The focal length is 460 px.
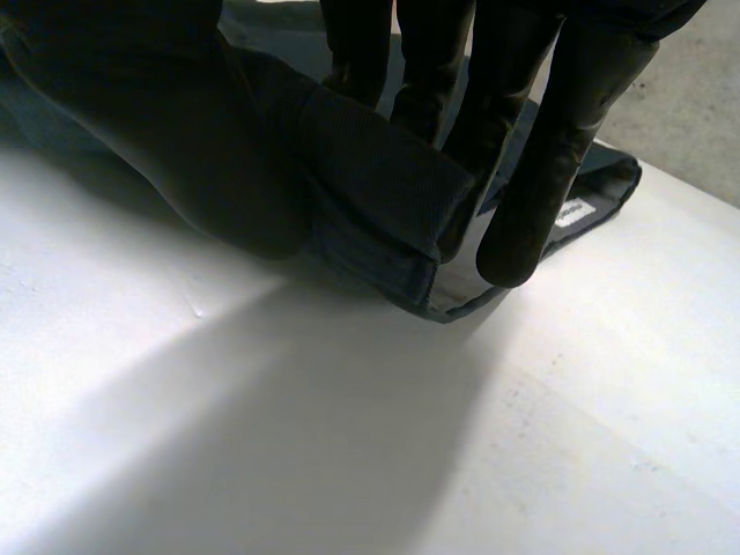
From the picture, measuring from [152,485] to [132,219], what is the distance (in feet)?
0.322

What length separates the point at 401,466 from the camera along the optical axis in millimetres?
128

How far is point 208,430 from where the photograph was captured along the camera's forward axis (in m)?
0.119

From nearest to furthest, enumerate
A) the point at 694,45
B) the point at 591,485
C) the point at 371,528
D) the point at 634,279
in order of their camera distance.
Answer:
1. the point at 371,528
2. the point at 591,485
3. the point at 634,279
4. the point at 694,45

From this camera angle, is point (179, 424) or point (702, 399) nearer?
point (179, 424)

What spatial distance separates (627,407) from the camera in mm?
177

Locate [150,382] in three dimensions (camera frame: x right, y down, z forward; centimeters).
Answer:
(-5.9, 3.0, 12.5)

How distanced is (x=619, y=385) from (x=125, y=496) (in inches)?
7.10

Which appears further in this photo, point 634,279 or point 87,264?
point 634,279

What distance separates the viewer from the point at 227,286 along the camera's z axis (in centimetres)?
15.8

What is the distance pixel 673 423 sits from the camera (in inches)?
7.01

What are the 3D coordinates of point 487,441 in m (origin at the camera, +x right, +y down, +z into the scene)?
(0.038, 0.053, 0.143)

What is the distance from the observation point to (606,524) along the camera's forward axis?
133 millimetres

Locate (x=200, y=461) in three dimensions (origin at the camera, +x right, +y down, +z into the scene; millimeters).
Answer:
(-41, 47, 113)

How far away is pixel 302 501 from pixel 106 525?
43 mm

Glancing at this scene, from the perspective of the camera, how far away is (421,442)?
0.445ft

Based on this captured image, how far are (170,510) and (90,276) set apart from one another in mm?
79

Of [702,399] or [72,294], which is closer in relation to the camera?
[72,294]

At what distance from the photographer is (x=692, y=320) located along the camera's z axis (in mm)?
253

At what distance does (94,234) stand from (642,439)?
0.689 ft

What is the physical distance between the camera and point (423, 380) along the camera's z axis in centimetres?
15.5

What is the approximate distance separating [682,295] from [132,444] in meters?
0.299

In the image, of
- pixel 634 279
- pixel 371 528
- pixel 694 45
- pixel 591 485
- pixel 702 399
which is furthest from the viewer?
pixel 694 45
